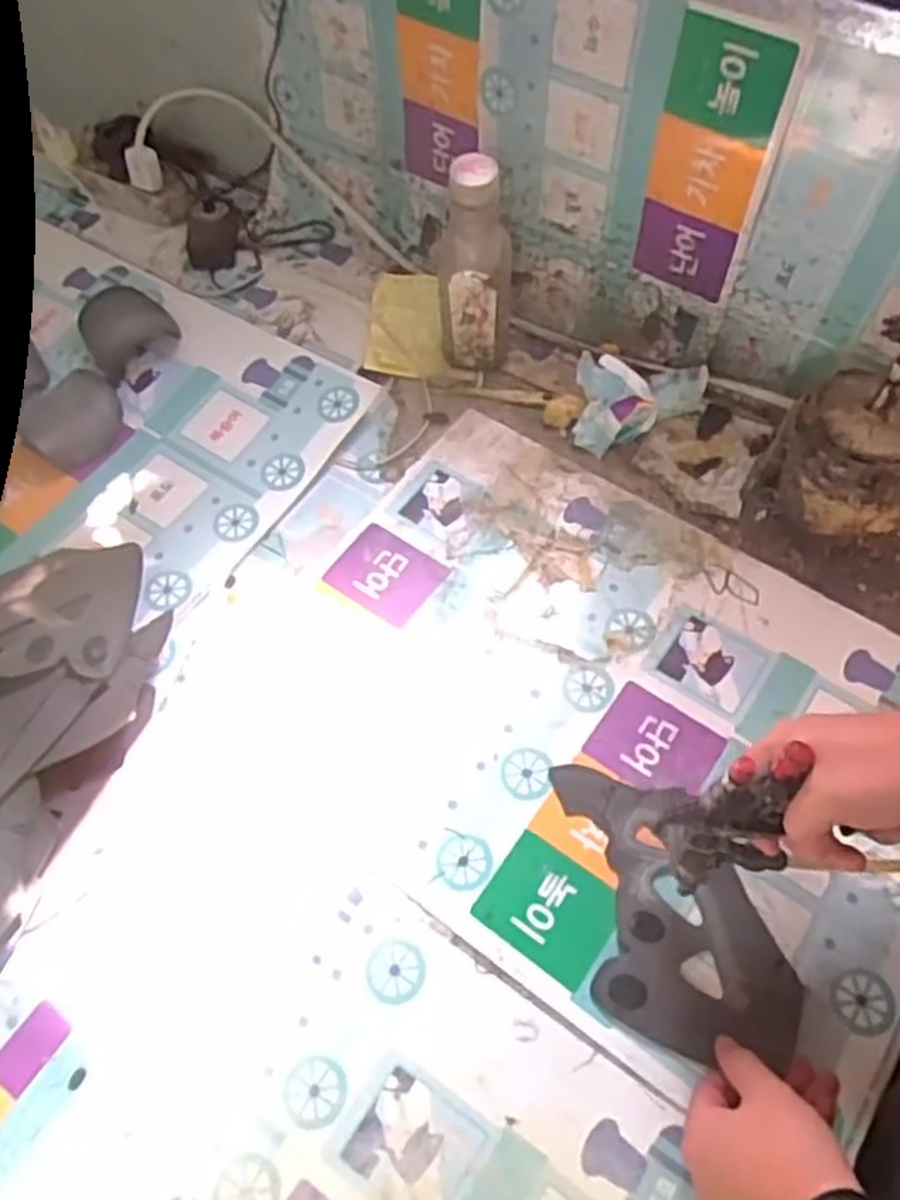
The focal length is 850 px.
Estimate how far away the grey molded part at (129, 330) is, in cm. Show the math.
Edges: (92, 362), (171, 315)
Real size ≈ 9.2 cm
Apparent size = √((171 - 92)² + (362 - 315)²) = 92 px
Depth = focal length · real size / apparent size = 850 · 9.2 / 92 = 85.0 cm
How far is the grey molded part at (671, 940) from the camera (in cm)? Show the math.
Edges: (602, 772), (780, 1076)
Real size ≈ 24.0 cm
Apparent size = √((780 - 602)² + (1076 - 772)²) = 352 px
Depth = focal length · real size / apparent size = 850 · 24.0 / 352 = 58.0 cm
